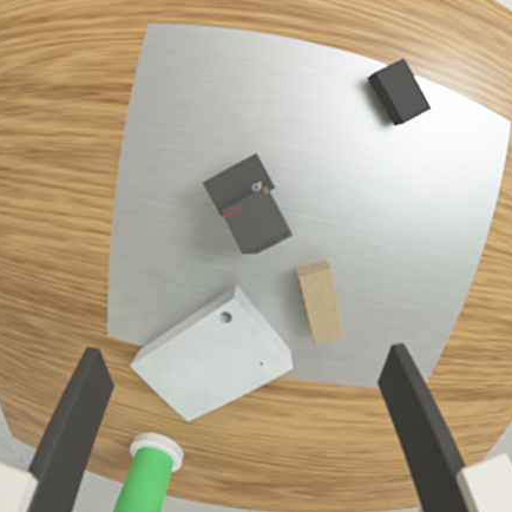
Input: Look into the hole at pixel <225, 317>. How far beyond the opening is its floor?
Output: about 1.5 centimetres
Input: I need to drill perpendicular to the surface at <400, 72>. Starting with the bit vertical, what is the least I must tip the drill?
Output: about 0°
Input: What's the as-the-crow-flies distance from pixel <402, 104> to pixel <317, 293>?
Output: about 21.7 centimetres
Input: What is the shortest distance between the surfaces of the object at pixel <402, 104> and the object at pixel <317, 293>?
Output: about 16.9 centimetres
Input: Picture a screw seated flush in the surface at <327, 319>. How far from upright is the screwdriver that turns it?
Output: about 0°
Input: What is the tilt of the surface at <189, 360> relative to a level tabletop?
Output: about 0°
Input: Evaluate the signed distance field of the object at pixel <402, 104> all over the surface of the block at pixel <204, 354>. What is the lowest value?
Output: about 25.2 centimetres
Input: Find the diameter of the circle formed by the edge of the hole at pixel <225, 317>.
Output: about 1.4 centimetres
